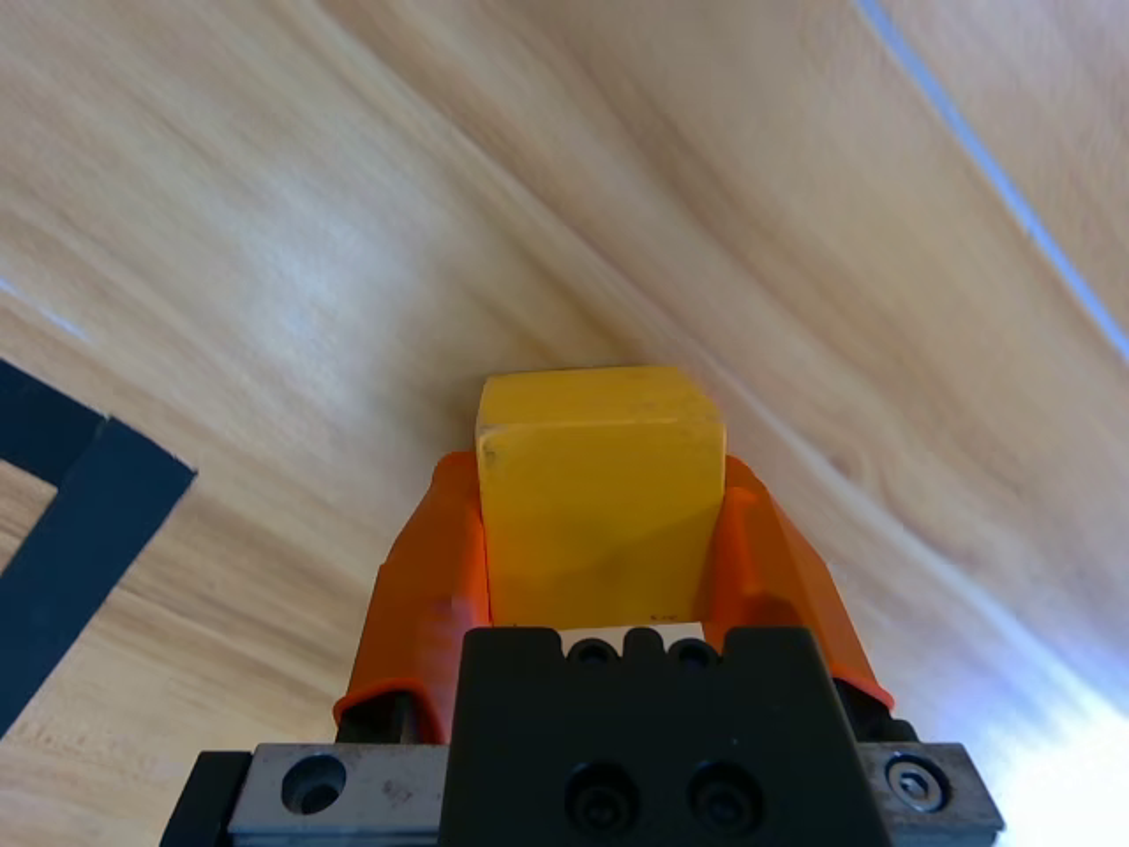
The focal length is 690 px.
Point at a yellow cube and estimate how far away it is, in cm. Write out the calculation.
Position in the image: (602, 459)
Opposite edges: (481, 503), (722, 491)
Size in the image = √((722 − 481)² + (503 − 491)²) = 241 px
Actual size ≈ 4.1 cm
Distance = focal length × actual size ÷ size in the image = 690 × 4.1 ÷ 241 = 11.7 cm
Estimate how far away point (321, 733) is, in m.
0.176
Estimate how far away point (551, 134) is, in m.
0.128
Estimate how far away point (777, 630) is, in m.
0.082
